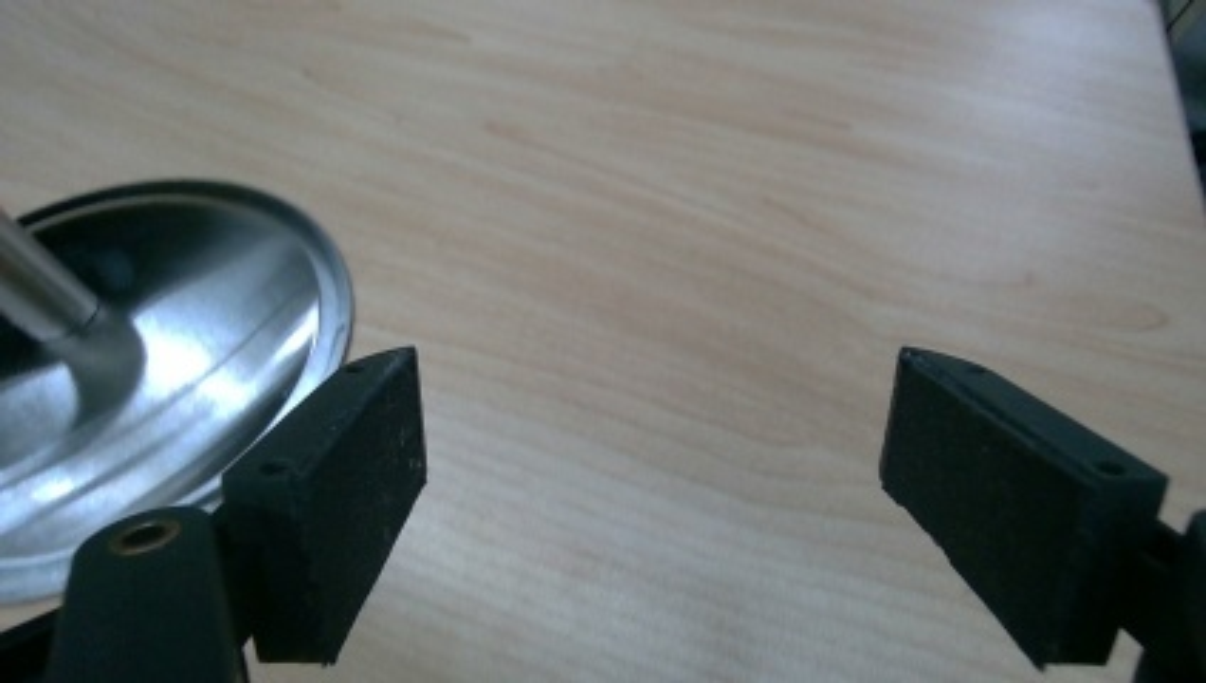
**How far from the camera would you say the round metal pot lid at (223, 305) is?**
18.7cm

